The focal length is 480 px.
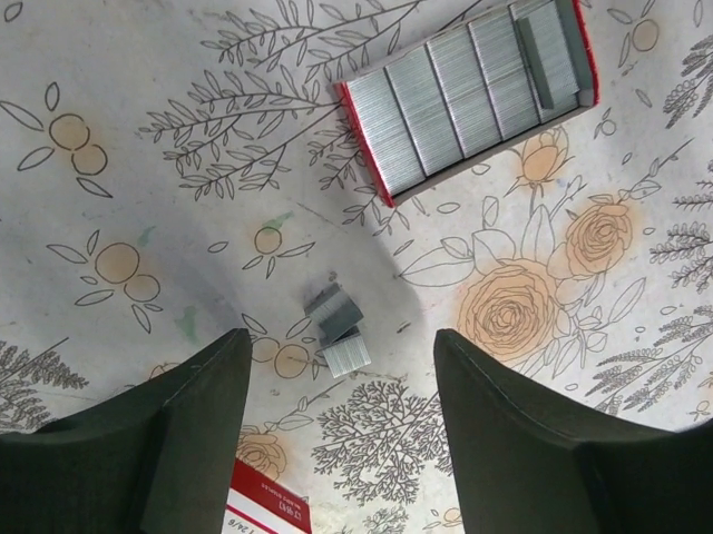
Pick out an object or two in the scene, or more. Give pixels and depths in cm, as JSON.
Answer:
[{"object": "staples", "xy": [338, 329], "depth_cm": 15.4}, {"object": "red-rimmed tray", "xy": [468, 95], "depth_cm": 13.6}, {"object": "red-and-white box", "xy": [267, 514], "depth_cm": 15.8}, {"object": "floral mat", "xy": [46, 256], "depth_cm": 13.1}]

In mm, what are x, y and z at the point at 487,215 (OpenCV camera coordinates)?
(42, -17, 157)

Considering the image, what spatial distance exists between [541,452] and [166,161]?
0.114 metres

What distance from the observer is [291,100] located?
13.2 cm

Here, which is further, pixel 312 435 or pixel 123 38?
pixel 312 435

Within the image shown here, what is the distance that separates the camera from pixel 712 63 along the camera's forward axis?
15.6 cm

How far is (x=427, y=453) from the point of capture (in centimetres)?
18.4

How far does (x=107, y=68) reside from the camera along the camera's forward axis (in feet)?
0.394

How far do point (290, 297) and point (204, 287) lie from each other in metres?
0.026

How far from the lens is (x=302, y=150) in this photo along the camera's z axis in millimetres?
137

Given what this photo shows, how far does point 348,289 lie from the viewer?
0.154m

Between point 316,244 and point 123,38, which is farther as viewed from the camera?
point 316,244

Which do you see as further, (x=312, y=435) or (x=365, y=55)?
(x=312, y=435)

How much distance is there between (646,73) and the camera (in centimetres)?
15.3

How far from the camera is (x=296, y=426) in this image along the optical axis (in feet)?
0.547

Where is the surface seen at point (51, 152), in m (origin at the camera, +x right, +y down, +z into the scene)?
(-0.080, -0.030, 0.123)

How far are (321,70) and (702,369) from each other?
197 mm

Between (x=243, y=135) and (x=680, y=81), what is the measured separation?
0.462 feet
